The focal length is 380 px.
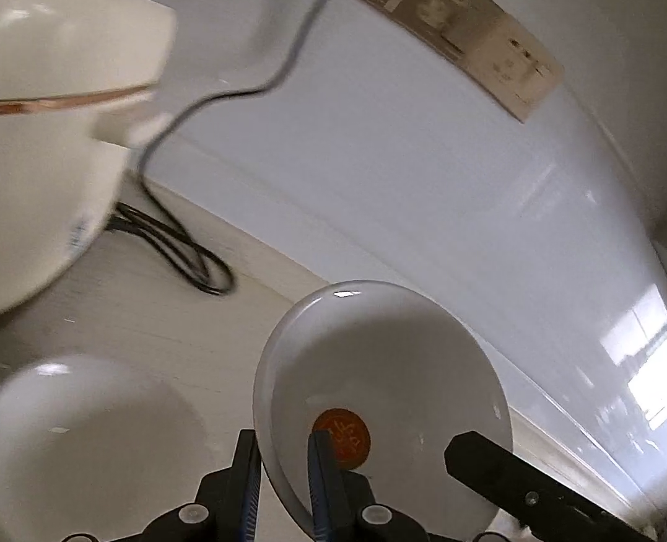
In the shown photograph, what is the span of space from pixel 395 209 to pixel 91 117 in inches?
11.37

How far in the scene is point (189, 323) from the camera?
0.280 meters

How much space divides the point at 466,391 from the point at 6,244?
23.2cm

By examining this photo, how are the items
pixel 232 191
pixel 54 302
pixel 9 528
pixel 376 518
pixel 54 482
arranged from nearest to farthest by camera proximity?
pixel 376 518, pixel 9 528, pixel 54 482, pixel 54 302, pixel 232 191

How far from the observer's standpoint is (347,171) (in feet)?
1.194

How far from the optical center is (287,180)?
1.206 feet

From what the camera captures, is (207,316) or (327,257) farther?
(327,257)

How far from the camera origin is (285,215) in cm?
38.2

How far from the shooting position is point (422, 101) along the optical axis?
0.331 m

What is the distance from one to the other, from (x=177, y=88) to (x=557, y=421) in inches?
26.94

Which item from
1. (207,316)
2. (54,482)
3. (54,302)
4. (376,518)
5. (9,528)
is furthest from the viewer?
(207,316)

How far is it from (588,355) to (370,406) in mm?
466

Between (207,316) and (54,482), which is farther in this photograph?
(207,316)

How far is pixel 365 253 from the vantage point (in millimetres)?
399

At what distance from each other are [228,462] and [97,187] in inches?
7.53

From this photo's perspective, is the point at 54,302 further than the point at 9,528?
Yes

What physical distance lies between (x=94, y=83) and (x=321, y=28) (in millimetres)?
233

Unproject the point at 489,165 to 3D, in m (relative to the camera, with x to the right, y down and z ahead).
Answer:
(0.158, -0.111, 0.354)

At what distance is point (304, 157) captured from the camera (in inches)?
14.10

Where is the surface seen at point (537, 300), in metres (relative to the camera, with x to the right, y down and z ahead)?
(0.249, 0.025, 0.418)

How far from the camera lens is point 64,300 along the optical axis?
215 millimetres

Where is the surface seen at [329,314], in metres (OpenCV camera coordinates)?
(-0.002, 0.017, 0.144)

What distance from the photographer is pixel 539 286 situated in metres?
0.409
